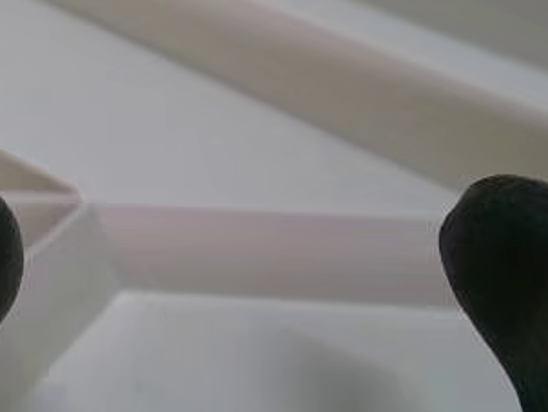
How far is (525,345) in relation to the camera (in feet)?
0.29

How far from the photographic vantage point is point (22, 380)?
0.425 feet

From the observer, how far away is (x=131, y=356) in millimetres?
137

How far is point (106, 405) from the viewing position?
131 mm

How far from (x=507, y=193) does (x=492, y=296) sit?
1.3 cm

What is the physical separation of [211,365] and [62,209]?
0.04 meters

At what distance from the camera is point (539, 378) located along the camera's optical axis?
8.6 centimetres

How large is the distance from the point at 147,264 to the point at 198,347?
0.02 meters

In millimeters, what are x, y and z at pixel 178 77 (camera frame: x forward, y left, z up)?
(176, 23, 31)

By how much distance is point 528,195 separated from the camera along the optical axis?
3.65 inches

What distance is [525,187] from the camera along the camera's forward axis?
0.311ft

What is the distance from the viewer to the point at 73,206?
0.421 ft

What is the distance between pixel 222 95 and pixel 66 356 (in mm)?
70

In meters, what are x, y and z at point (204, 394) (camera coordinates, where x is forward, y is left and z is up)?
(0.133, 0.013, -0.034)

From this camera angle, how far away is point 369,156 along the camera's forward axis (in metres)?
0.16

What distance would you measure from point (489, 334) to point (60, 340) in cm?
7.6

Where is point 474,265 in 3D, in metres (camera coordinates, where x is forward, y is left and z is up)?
(0.100, -0.025, -0.008)
